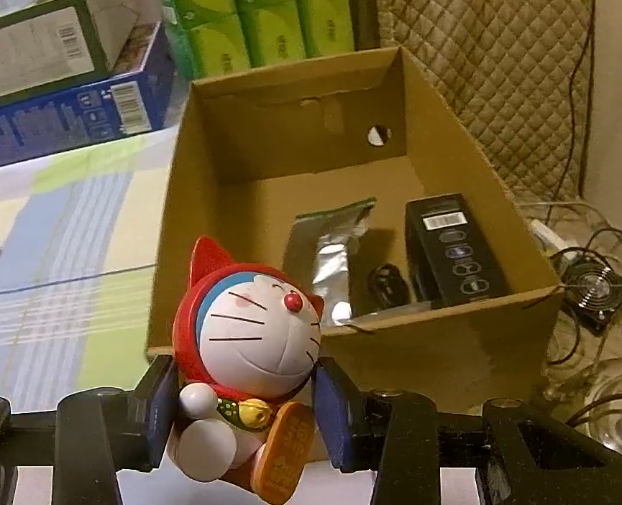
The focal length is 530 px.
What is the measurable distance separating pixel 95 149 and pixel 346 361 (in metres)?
0.556

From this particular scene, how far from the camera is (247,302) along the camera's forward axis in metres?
0.132

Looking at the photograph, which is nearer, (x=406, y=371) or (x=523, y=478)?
(x=523, y=478)

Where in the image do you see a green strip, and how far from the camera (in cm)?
[330, 247], 39.4 cm

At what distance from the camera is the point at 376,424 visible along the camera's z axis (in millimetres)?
99

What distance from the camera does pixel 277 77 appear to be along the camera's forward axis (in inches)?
19.49

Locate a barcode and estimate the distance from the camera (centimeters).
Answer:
(444, 220), 36.8 centimeters

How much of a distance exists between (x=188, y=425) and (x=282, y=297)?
0.040 metres

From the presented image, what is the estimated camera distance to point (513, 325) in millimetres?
258

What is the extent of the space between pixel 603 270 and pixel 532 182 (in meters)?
0.233

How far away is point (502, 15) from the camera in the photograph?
770 millimetres

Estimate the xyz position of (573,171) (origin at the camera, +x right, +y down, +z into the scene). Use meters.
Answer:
(0.510, -0.152, 0.944)

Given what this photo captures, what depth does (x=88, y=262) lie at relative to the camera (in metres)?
0.510

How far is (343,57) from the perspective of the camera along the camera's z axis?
19.28 inches

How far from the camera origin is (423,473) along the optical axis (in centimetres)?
7.1

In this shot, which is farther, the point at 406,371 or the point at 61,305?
the point at 61,305

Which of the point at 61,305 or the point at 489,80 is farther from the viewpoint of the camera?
the point at 489,80

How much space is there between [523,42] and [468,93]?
13.4 cm

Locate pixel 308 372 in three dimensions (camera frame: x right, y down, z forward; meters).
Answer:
(0.000, 0.030, 0.133)

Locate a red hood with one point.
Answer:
(254,355)
